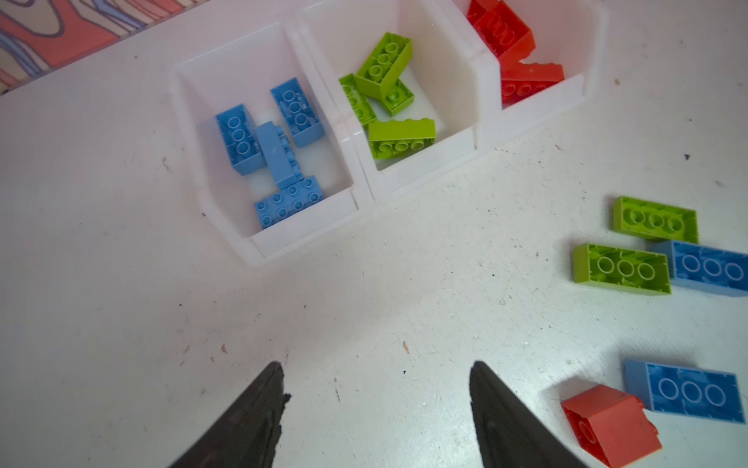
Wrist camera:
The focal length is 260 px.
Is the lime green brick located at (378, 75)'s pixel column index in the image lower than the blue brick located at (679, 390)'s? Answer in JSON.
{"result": "yes"}
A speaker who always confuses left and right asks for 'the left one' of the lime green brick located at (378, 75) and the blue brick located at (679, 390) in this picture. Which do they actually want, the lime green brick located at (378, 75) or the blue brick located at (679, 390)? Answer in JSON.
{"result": "the blue brick"}
